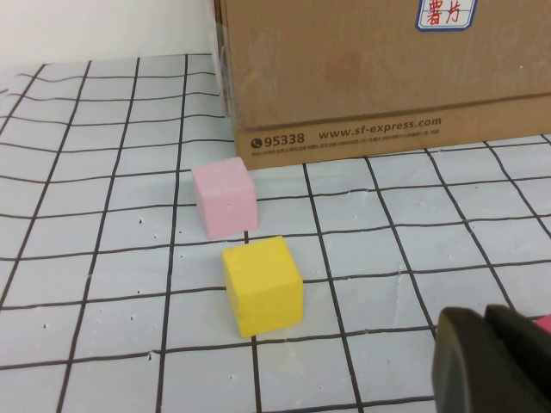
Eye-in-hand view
Quick one: depth of the point at (290, 301)?
(A) 7.1 cm
(B) 27.2 cm
(C) 11.1 cm
(D) 17.4 cm
B
Quick one: depth of the yellow cube at (263, 286)?
(A) 26.3 cm
(B) 49.0 cm
A
Quick one: depth of the point at (543, 205)?
(A) 13.2 cm
(B) 35.7 cm
(C) 21.7 cm
B
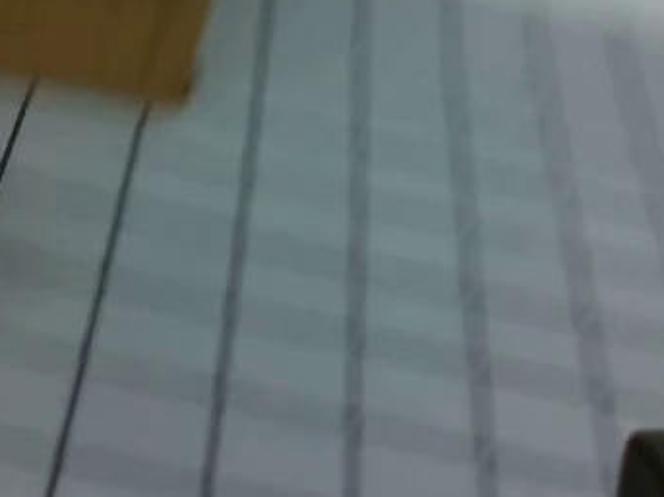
Quick one: depth of the point at (62, 223)?
(A) 42.8 cm
(B) 21.1 cm
A
Quick one: depth of the point at (603, 441)?
(A) 169.5 cm
(B) 22.2 cm
(C) 86.1 cm
(D) 43.7 cm
D
Quick one: depth of the point at (80, 279)?
(A) 21.1 cm
(B) 41.2 cm
B
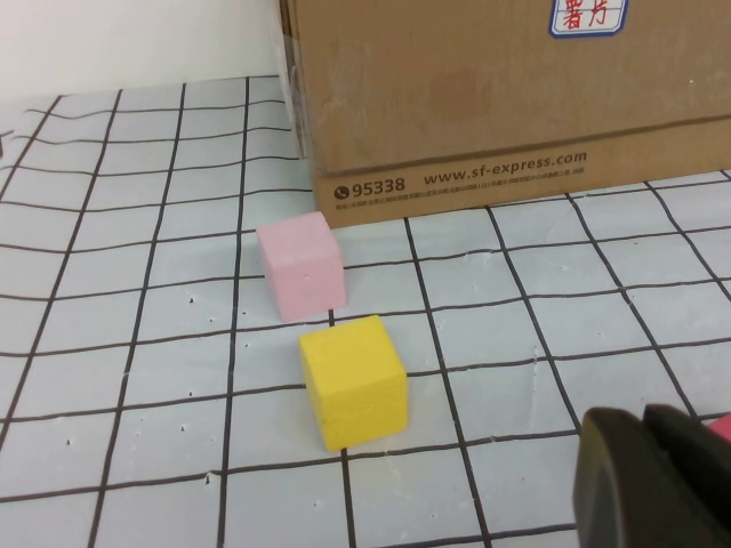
Quick one: depth of the point at (246, 110)?
(A) 113.2 cm
(B) 51.5 cm
B
Quick one: depth of the pink cube at (299, 265)?
(A) 32.3 cm
(B) 56.1 cm
A
Quick one: depth of the point at (297, 401)?
(A) 30.4 cm
(B) 59.6 cm
A
